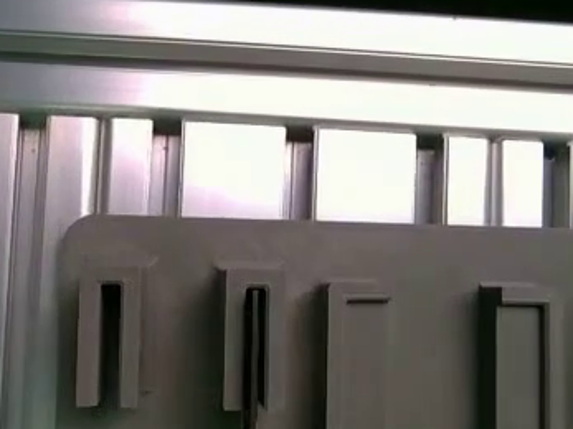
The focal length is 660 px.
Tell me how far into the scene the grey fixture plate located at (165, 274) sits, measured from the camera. 18.1 cm or so.
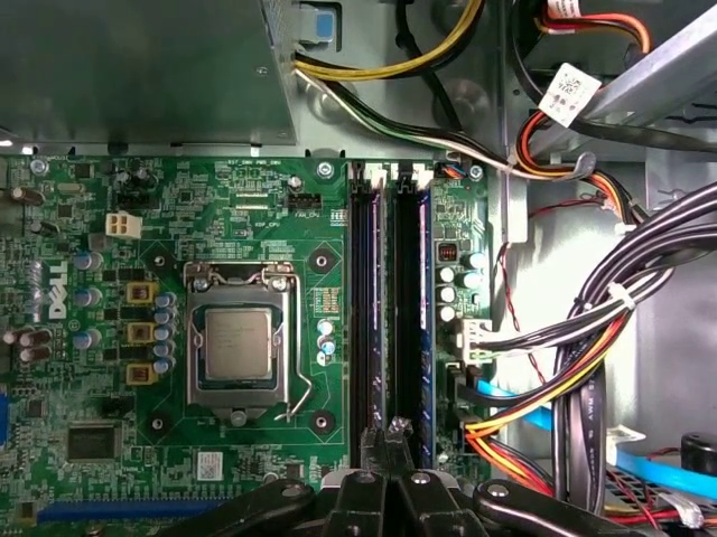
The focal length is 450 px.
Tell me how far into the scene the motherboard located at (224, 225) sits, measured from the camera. 21.0 cm or so.
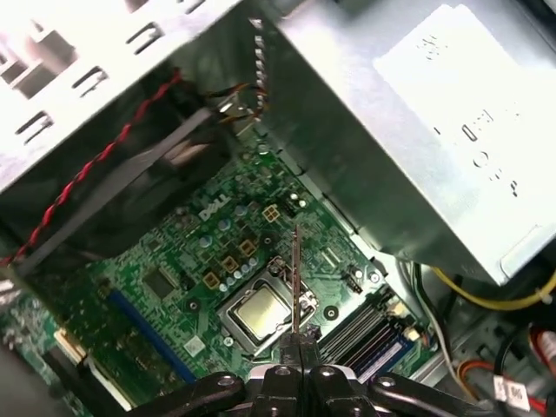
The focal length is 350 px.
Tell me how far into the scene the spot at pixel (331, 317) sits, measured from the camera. 26.9 cm or so.
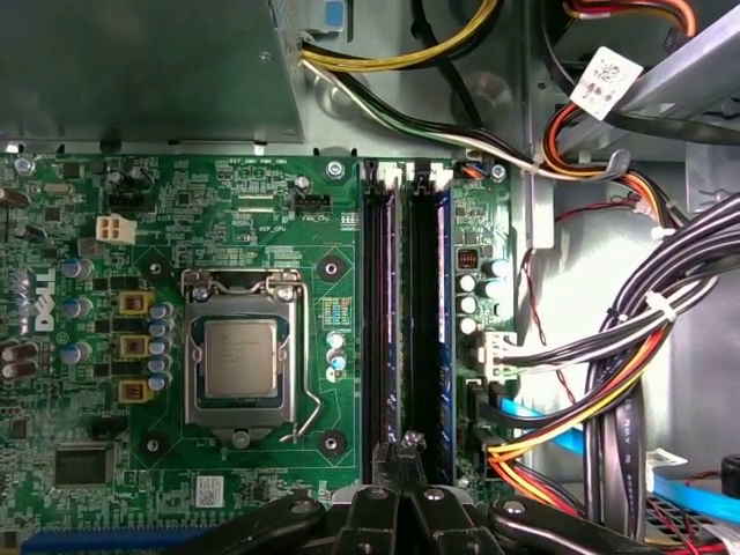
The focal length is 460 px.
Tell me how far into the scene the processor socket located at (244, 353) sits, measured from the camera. 19.2 cm or so.
